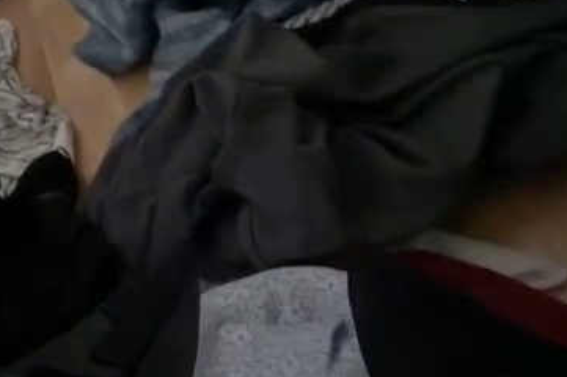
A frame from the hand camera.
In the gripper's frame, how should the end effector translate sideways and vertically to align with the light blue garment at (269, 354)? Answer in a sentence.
The in-plane displacement from the gripper axis to the light blue garment at (269, 354) amounts to 0.1 in to the right and 2.2 in down.

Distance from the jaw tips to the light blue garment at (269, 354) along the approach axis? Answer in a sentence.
The forward distance from the fingertips along the approach axis to the light blue garment at (269, 354) is 1.5 in.

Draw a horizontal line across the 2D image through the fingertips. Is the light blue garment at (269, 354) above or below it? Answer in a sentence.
The light blue garment at (269, 354) appears below the fingertips in the 2D image.

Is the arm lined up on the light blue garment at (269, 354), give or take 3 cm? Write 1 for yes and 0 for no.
0

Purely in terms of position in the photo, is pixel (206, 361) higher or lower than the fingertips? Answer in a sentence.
Pixel (206, 361) is lower in the photo.

